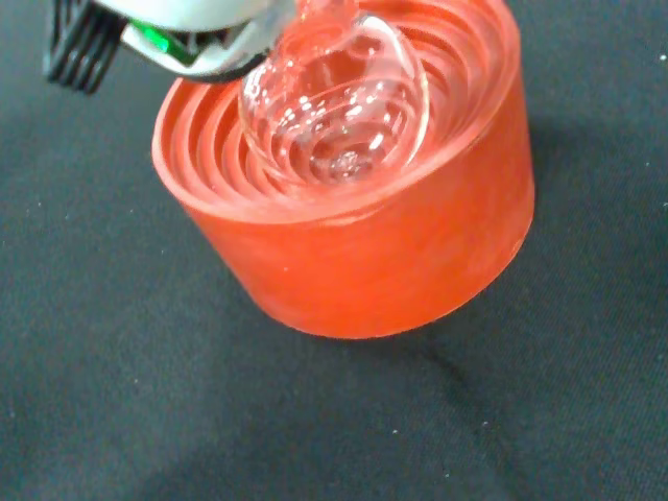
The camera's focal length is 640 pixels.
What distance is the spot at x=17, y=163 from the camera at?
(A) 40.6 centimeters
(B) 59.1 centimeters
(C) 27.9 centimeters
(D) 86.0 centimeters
C
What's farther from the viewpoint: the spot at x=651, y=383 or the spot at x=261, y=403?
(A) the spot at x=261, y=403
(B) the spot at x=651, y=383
A
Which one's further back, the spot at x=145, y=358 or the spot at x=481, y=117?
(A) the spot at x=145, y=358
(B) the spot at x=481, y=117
A
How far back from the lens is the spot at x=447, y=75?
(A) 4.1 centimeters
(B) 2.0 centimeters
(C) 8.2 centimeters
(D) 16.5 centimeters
D
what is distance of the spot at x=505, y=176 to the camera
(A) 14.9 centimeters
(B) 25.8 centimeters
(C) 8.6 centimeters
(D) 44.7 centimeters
A
